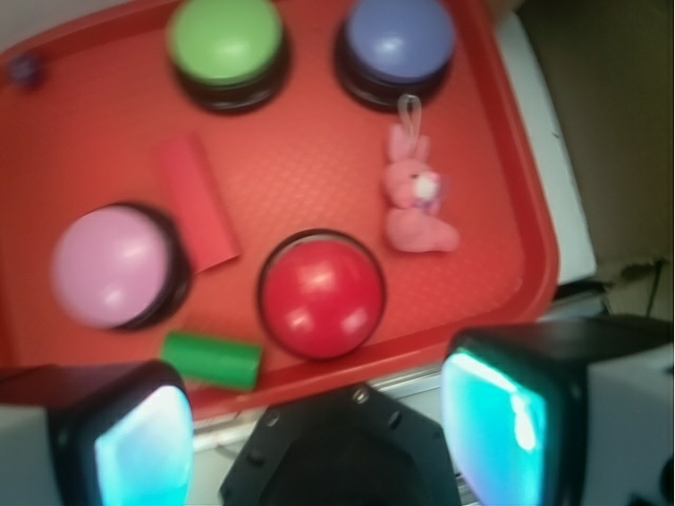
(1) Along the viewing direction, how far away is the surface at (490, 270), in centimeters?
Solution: 25.0 centimeters.
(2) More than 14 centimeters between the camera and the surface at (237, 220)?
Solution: Yes.
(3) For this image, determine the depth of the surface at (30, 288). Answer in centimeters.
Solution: 23.4 centimeters.
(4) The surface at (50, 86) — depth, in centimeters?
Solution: 24.3 centimeters.
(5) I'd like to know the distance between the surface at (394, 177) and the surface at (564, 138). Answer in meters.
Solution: 0.157 meters.
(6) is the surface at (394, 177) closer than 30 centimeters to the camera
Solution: Yes.
